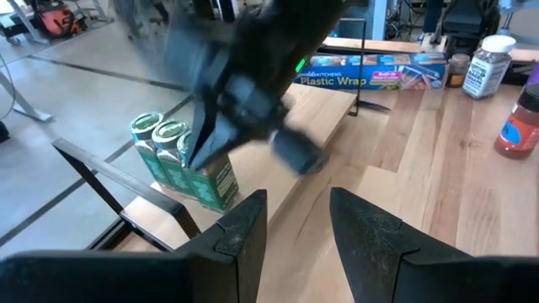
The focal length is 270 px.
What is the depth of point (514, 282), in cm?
3.5
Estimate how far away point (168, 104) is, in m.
2.455
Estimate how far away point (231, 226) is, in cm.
7.2
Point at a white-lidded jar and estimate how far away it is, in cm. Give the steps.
Pixel: (491, 61)
Edges: (473, 58), (504, 73)
Apparent span = √((504 − 473)² + (73 − 58)²) = 34 px
Actual span ≈ 5.8 cm
Distance = focal length × actual span ÷ apparent span = 270 × 5.8 ÷ 34 = 46.1 cm
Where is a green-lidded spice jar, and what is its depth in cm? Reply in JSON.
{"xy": [145, 123], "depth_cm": 34.1}
